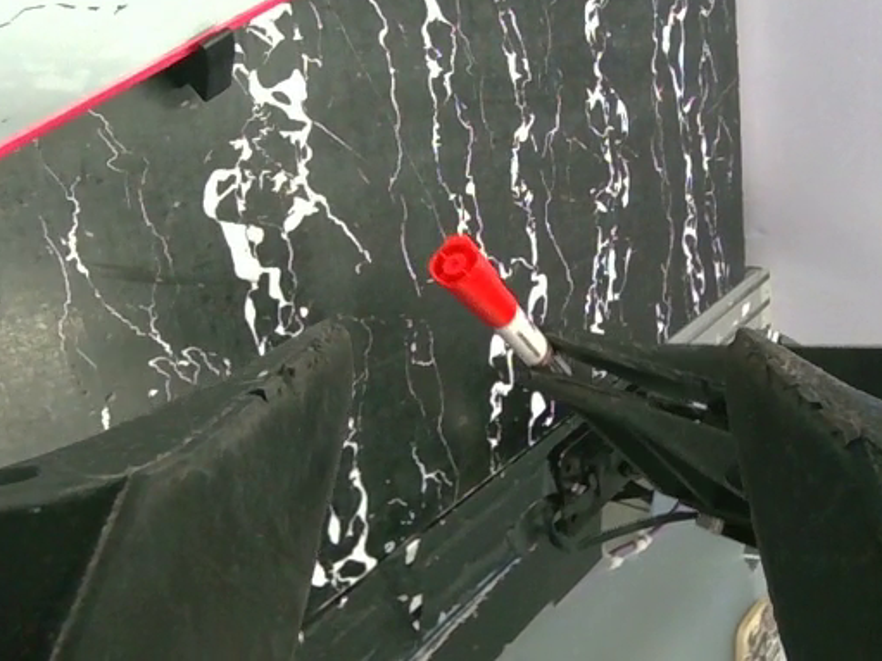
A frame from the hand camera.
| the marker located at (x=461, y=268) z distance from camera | 175 millimetres |
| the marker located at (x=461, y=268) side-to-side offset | left by 18 millimetres |
